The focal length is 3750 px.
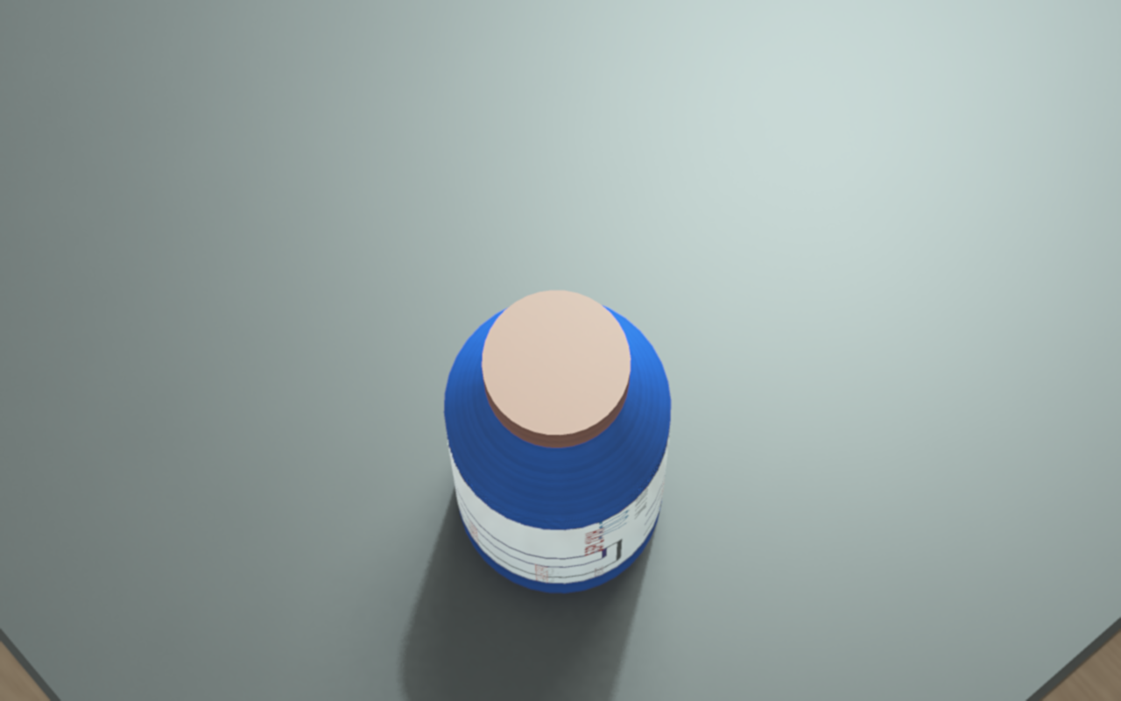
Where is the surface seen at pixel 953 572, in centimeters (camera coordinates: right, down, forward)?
(9.3, 5.3, 88.7)

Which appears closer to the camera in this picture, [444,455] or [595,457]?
[595,457]

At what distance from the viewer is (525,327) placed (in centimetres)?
75.9

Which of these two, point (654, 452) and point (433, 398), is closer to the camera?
point (654, 452)

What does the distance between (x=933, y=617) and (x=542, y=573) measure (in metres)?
0.10

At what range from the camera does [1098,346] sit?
0.90 m

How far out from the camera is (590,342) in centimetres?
75.8

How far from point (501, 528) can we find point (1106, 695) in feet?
2.85

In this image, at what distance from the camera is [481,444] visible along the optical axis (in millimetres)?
784

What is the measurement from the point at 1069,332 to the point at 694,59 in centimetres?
11.3

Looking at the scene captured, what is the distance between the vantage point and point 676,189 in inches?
35.79

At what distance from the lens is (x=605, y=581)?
886 millimetres

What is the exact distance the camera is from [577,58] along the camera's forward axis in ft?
3.01

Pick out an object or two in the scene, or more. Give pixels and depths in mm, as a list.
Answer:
- bottle (558, 441): 760 mm

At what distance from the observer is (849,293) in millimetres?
903

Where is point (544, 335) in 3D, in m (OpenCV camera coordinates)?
(-0.003, -0.003, 0.759)

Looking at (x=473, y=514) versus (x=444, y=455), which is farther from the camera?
(x=444, y=455)

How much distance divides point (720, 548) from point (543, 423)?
0.474 ft
